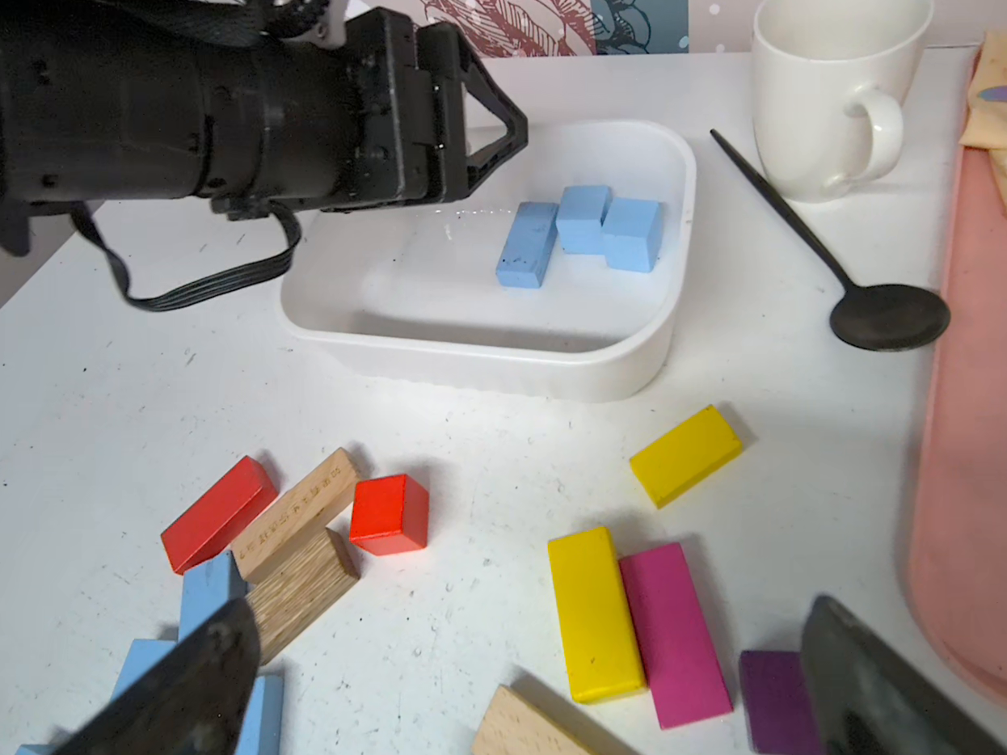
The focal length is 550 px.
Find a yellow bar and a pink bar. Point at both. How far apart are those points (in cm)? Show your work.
Yellow bar: at (595, 613), depth ≈ 22.4 cm
Pink bar: at (674, 632), depth ≈ 22.3 cm
Difference in the image plane ≈ 3.3 cm
Depth difference = 22.4 − 22.3 = 0.1 cm
Distance = √(difference in the image plane² + depth difference²) = √(3.3² + 0.1²) = 3.3 cm
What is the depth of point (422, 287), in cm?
39.1
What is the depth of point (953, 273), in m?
0.289
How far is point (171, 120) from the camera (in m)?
0.161
